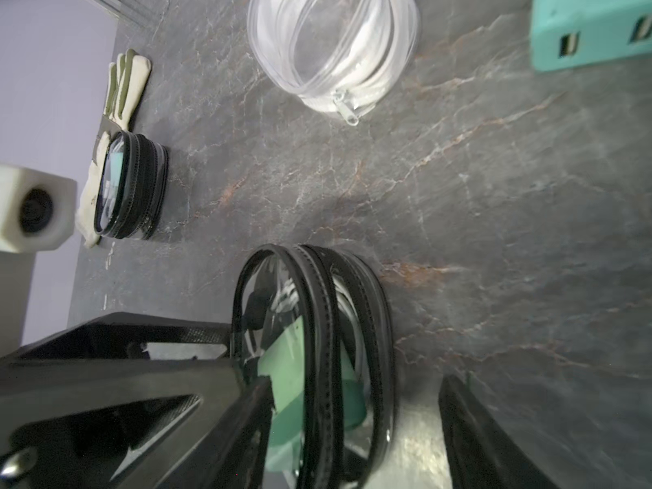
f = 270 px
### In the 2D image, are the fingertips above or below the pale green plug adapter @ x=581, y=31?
below

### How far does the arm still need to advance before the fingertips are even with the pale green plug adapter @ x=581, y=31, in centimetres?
4.4

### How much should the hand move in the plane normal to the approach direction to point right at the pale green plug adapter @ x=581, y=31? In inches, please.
2.8 to the right, 4.1 up

